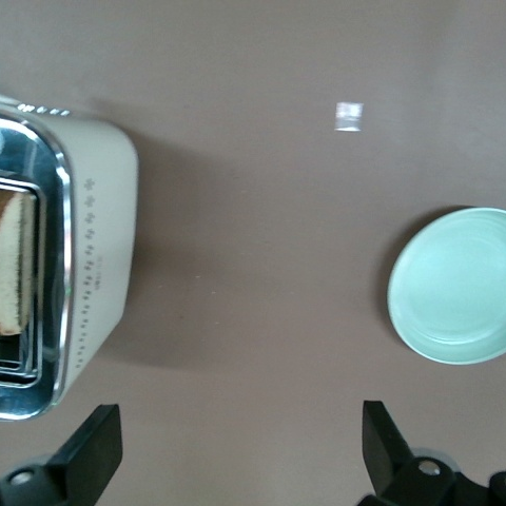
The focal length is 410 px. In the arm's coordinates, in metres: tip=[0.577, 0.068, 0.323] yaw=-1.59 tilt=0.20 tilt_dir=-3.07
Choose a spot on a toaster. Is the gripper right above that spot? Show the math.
Toaster: pixel (30, 253)
Where the gripper would land: (255, 231)
Error right in the picture ≈ -0.158 m
Error up in the picture ≈ 0.030 m (as if seen from straight overhead; perspective puts the point's pixel below the landing spot)
Picture right, in the arm's axes = (cos(yaw), sin(yaw)) = (cos(-1.59), sin(-1.59)) = (-0.019, -1.000)
Picture up, in the arm's axes = (-sin(yaw), cos(yaw)) = (1.000, -0.019)
Move = error right × picture right + error up × picture up = -0.158 × (-0.019, -1.000) + 0.030 × (1.000, -0.019) = (0.033, 0.157) m
New position = tip + move = (0.577, 0.068) + (0.033, 0.157) = (0.610, 0.225) m
Length of the move = √(0.033² + 0.157²) = 0.160 m
Lined up (within 0.02 m)? 0.160 ≥ 0.02, so no
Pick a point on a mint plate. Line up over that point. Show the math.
Mint plate: pixel (471, 285)
Where the gripper would land: (255, 231)
Error right in the picture ≈ 0.261 m
Error up in the picture ≈ -0.072 m
Picture right, in the arm's axes = (cos(yaw), sin(yaw)) = (cos(-1.59), sin(-1.59)) = (-0.019, -1.000)
Picture up, in the arm's axes = (-sin(yaw), cos(yaw)) = (1.000, -0.019)
Move = error right × picture right + error up × picture up = 0.261 × (-0.019, -1.000) + (-0.072) × (1.000, -0.019) = (-0.077, -0.260) m
New position = tip + move = (0.577, 0.068) + (-0.077, -0.260) = (0.500, -0.192) m
Length of the move = √((-0.077)² + (-0.260)²) = 0.271 m
Lined up before the move (within 0.02 m)? 0.271 ≥ 0.02, so no
